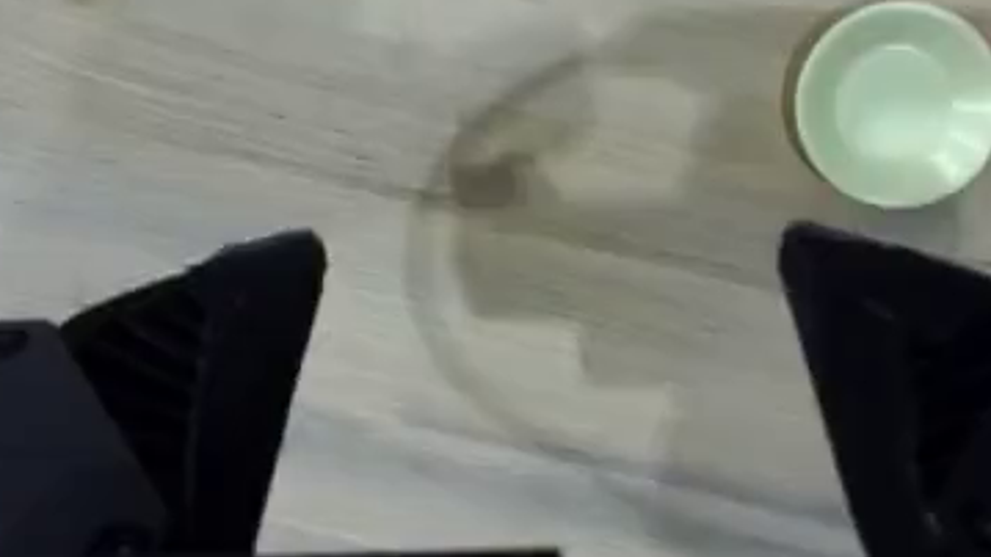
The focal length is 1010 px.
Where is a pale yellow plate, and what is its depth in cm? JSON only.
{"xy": [898, 103], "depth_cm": 39.1}
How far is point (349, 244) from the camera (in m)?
0.410
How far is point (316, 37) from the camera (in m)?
0.403
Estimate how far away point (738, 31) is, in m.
0.397
